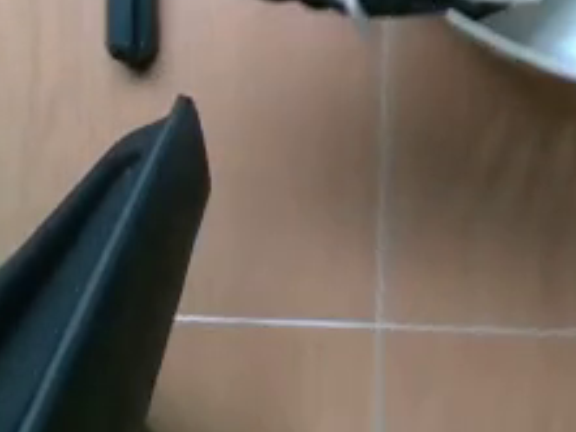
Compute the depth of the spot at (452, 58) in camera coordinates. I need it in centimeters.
71.9 centimeters.
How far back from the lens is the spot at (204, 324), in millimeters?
781 millimeters.
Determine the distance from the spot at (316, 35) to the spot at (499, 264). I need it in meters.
0.255 meters.
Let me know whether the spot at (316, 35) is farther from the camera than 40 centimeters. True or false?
True.
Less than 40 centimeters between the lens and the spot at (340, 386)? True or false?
False.
